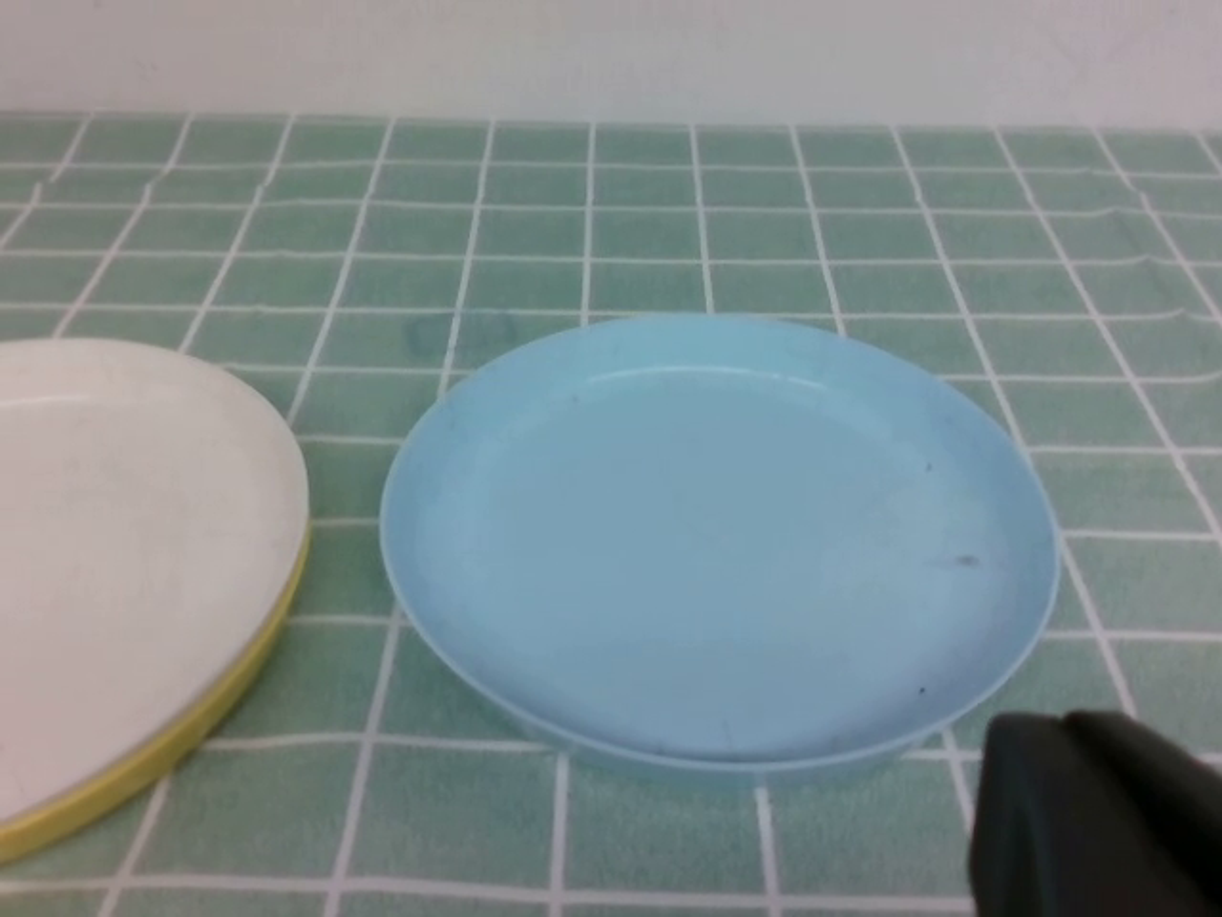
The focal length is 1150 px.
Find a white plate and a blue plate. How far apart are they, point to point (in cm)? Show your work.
White plate: at (115, 554), depth ≈ 33.3 cm
Blue plate: at (716, 537), depth ≈ 34.3 cm
Difference in the image plane ≈ 17.4 cm
Depth difference = 34.3 - 33.3 = 1.0 cm
Distance = √(difference in the image plane² + depth difference²) = √(17.4² + 1.0²) = 17.4 cm
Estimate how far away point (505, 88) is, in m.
0.526
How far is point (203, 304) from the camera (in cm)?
43.0
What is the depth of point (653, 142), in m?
0.523
